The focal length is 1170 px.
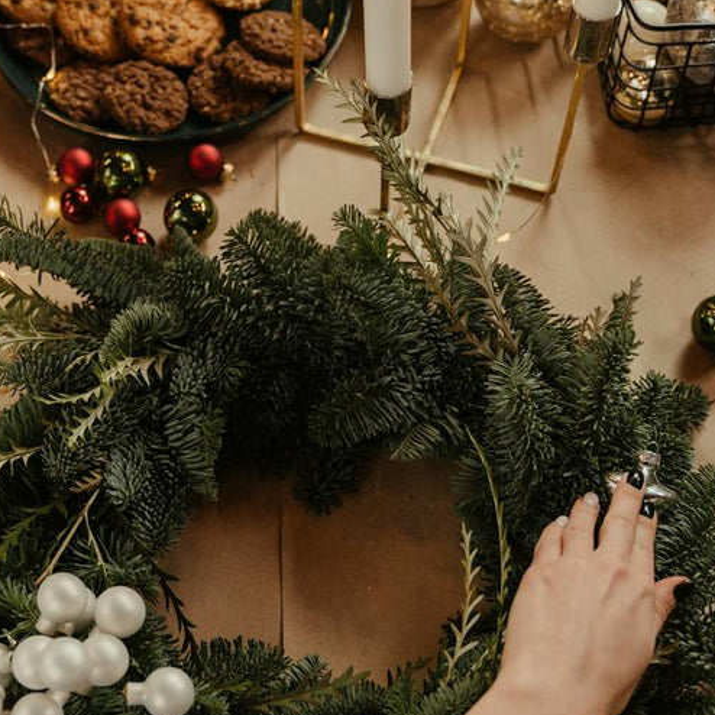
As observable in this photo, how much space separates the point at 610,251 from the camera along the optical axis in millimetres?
1068

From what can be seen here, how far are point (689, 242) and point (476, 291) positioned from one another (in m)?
0.34

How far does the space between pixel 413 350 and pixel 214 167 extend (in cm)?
34

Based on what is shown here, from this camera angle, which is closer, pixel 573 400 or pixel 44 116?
pixel 573 400

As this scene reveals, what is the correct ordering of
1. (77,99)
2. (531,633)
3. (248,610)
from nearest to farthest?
(531,633), (248,610), (77,99)

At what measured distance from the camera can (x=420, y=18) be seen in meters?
1.19

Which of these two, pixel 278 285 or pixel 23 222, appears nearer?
pixel 278 285

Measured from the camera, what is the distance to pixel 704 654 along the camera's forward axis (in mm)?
758

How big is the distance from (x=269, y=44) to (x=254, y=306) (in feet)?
1.15

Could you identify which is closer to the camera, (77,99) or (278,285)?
(278,285)

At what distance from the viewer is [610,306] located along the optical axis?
104 cm

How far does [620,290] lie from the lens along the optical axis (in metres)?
1.05

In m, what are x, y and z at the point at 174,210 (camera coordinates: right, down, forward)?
(-0.16, -0.13, 1.03)

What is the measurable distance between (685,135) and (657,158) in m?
0.04

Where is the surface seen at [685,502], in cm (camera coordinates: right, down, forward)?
(22, 10, 80)

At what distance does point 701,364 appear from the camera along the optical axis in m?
1.02

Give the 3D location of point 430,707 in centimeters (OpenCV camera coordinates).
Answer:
(4, 22, 72)

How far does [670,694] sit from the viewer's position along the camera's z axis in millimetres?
795

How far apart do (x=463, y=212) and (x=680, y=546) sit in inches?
16.1

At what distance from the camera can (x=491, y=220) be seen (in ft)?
2.59

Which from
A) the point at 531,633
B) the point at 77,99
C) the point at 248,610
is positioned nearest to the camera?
the point at 531,633

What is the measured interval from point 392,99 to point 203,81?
27cm

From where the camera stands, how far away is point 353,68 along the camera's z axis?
116 centimetres
